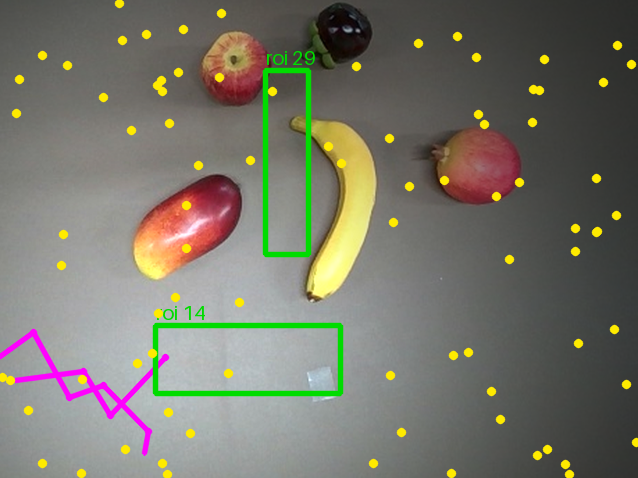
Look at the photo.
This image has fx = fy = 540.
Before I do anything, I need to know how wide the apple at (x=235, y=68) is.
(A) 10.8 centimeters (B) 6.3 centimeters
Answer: B
